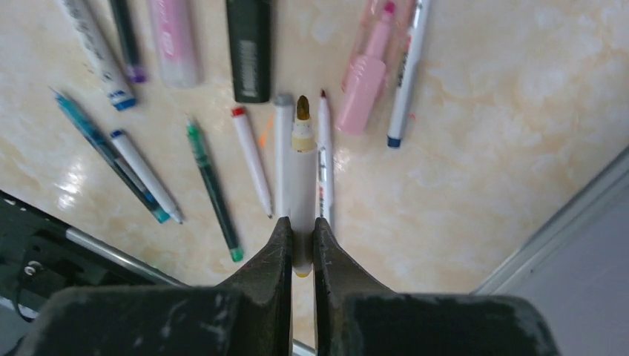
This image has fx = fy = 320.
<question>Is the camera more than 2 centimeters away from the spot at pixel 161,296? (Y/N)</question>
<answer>Y</answer>
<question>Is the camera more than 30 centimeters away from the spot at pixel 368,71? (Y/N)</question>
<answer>N</answer>
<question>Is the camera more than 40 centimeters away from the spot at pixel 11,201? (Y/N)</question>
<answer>N</answer>
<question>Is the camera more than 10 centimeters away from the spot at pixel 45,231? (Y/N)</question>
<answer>Y</answer>
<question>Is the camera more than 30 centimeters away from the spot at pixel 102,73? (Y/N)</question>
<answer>N</answer>
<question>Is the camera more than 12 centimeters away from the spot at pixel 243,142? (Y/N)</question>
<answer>Y</answer>
